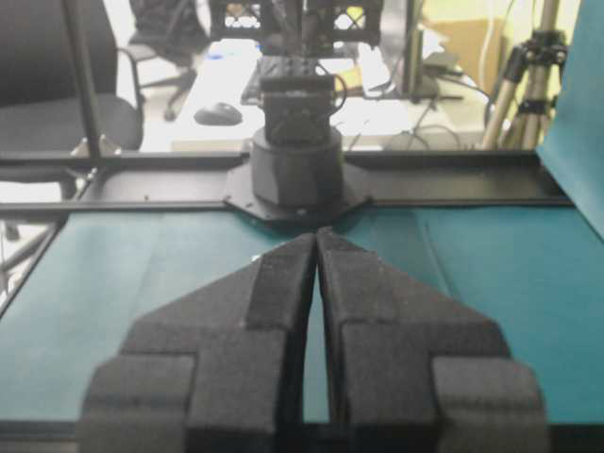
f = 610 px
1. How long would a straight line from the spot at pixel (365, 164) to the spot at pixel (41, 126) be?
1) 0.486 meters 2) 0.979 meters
2
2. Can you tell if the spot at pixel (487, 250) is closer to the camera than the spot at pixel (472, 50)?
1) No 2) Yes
2
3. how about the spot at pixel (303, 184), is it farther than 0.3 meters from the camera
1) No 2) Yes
2
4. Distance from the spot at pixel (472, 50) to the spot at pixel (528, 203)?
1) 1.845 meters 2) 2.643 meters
1
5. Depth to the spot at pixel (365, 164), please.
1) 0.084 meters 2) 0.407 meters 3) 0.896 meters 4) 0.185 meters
3
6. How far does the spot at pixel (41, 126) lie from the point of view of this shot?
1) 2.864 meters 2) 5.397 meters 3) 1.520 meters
3
